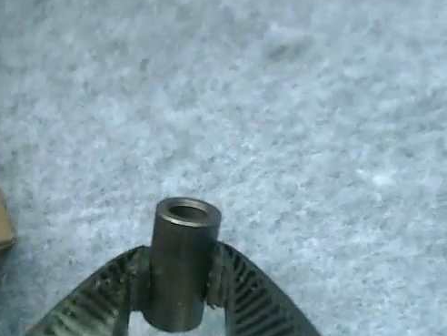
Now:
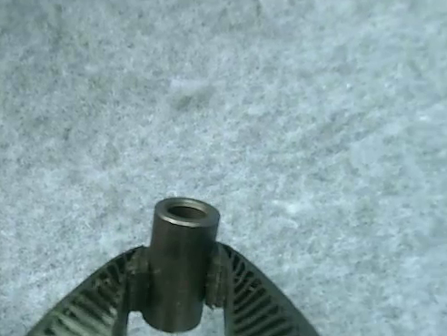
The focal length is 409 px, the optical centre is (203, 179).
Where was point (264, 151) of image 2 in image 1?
[354, 117]
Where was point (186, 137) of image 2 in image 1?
[274, 89]
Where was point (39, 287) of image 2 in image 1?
[90, 223]
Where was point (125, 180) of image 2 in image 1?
[200, 125]
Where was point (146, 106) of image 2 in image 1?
[237, 48]
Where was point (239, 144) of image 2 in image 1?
[329, 105]
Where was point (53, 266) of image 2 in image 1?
[108, 203]
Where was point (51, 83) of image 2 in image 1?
[134, 6]
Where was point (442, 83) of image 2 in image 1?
out of view
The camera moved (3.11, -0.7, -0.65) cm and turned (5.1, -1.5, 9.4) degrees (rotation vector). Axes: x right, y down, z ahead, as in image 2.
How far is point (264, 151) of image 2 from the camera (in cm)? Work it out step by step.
Match in image 1: (354, 117)
Lens distortion: small
With the camera's turn undone = (354, 117) rotated by (-5.1, 1.5, -9.4) degrees = (355, 129)
Shift in x = 355 − 264 = 91 px
Pixels from centre = 355 − 203 = 152 px
Depth = (focal length × move right − pixels from centre × move ahead) ÷ shift = (409 × 3.11 − 152 × (-0.65)) ÷ 91 = (1271.99 − (-98.8)) ÷ 91 = 1370.79 ÷ 91 = 15.1 cm
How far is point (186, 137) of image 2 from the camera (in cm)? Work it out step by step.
Match in image 1: (274, 89)
Lens distortion: small
With the camera's turn undone = (274, 89) rotated by (-5.1, 1.5, -9.4) degrees = (271, 115)
Shift in x = 271 − 186 = 85 px
Pixels from centre = 271 − 203 = 68 px
Depth = (focal length × move right − pixels from centre × move ahead) ÷ shift = (409 × 3.11 − 68 × (-0.65)) ÷ 85 = (1271.99 − (-44.2)) ÷ 85 = 1316.19 ÷ 85 = 15.5 cm
